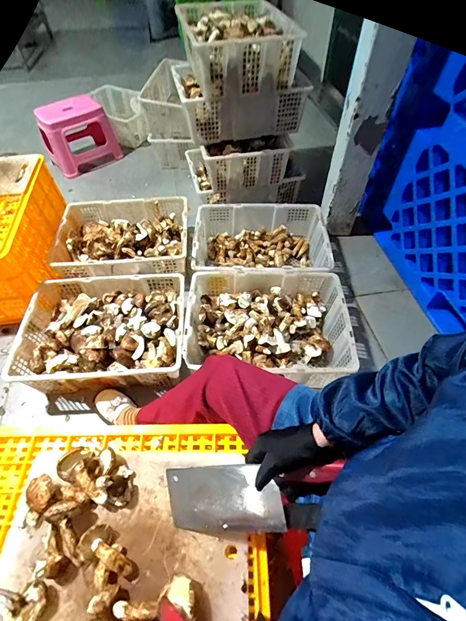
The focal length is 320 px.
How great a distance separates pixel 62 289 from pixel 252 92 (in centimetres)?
90.2

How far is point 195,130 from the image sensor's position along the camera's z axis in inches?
44.89

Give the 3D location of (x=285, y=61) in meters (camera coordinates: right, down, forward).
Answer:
(0.164, -0.775, 0.987)

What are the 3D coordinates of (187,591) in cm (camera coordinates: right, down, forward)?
(-6.3, 39.4, 44.3)

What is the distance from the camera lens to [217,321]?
3.346 feet

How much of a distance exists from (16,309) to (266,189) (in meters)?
1.031

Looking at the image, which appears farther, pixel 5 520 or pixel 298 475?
pixel 5 520

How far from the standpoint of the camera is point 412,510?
22.6cm

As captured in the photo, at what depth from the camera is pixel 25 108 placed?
1.755m

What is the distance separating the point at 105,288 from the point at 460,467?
1.021 m

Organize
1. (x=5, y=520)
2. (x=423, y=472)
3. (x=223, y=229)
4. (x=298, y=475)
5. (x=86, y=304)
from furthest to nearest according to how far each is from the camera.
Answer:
(x=223, y=229)
(x=86, y=304)
(x=5, y=520)
(x=298, y=475)
(x=423, y=472)

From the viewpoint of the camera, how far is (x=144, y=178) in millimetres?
1559

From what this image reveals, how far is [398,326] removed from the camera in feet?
3.553

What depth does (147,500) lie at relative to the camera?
537 mm

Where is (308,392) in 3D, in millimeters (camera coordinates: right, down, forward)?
(133, 146, 561)

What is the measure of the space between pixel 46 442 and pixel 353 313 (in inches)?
37.37

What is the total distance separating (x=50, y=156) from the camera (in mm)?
1597

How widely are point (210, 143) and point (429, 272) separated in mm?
883

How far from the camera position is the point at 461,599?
0.183 metres

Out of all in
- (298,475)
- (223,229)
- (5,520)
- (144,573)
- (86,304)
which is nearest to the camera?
(298,475)

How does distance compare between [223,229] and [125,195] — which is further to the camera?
[125,195]

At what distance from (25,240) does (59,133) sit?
699 mm

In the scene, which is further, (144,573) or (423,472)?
(144,573)
